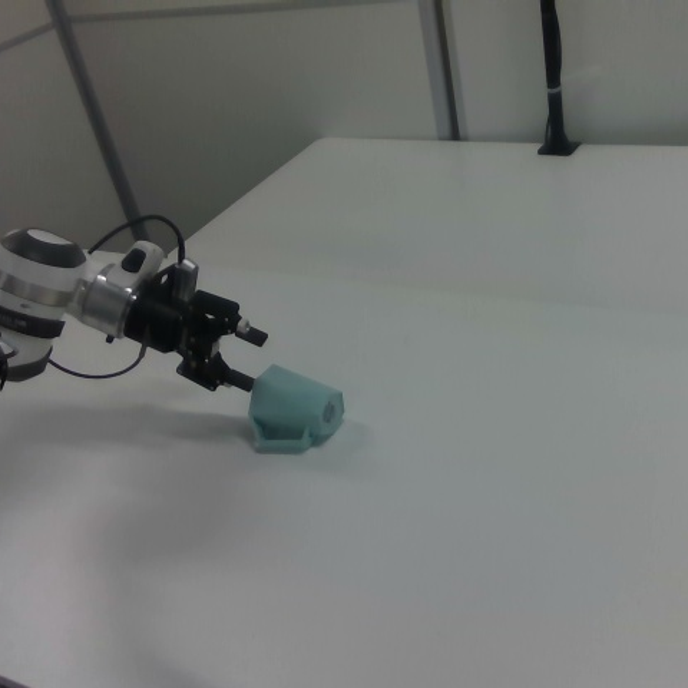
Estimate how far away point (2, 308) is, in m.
1.006
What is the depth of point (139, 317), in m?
1.103
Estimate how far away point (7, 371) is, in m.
1.010
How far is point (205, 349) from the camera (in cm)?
113.4
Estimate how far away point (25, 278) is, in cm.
100.4
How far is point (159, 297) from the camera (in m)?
1.118
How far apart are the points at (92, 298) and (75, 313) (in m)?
0.039
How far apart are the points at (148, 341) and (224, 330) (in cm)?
10.4
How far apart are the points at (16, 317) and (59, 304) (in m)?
0.050
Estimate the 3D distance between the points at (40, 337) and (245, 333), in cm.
23.9
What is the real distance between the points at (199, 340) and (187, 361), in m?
0.062
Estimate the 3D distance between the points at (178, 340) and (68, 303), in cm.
14.6
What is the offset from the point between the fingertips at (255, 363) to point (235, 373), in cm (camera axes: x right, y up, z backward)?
-3.4, -1.4, -3.3
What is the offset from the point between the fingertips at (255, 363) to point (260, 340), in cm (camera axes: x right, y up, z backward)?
1.3, 3.0, 3.7
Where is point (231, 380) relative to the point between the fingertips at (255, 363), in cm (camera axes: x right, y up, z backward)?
-3.7, -2.4, -2.3
